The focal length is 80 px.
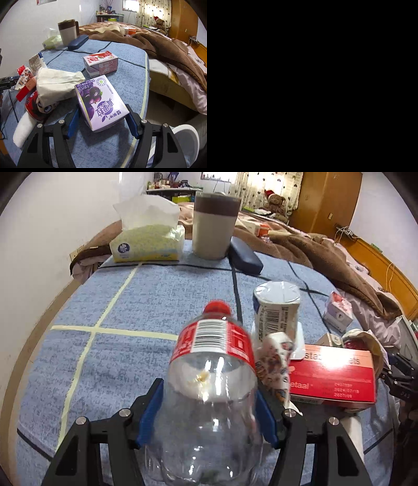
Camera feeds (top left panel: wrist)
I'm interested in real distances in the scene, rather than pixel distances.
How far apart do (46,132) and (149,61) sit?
0.554 m

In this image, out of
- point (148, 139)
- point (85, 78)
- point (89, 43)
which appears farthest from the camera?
point (89, 43)

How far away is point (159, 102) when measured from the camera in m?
0.628

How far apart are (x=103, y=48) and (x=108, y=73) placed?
0.144m

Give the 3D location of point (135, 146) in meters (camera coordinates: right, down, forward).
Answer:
(0.052, 0.094, 0.088)

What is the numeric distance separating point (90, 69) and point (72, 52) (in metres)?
0.172

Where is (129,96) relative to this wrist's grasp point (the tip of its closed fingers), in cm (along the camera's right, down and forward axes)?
(5.3, -1.6, 1.6)

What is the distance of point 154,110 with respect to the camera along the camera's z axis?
58.7 cm

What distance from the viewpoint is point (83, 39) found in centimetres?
31.6

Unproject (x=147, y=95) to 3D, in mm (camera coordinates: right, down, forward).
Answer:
(98, 21, 149)

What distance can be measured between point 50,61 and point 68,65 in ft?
0.338

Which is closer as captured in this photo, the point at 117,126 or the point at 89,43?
the point at 117,126

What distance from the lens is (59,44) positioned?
0.349 metres

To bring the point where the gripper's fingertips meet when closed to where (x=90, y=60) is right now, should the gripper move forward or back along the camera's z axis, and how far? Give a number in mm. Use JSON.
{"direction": "forward", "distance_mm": 40}

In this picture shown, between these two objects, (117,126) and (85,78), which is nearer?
(117,126)

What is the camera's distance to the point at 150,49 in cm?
41.3

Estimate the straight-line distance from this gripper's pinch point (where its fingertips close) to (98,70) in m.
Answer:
0.080

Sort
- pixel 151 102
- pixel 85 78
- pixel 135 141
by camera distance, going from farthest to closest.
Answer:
pixel 151 102
pixel 85 78
pixel 135 141

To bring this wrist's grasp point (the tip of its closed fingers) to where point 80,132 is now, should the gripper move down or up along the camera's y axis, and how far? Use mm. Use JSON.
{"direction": "down", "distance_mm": 37}

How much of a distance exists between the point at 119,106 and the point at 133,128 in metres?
0.032

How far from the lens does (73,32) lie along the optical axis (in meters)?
0.294

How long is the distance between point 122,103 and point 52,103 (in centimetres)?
10.2

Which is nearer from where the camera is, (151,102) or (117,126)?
(117,126)

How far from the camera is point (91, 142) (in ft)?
0.320

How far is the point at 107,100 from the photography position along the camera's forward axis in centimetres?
9.8

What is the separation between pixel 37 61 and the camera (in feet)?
0.535

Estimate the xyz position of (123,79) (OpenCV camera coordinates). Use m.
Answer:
(0.049, -0.015, 0.176)
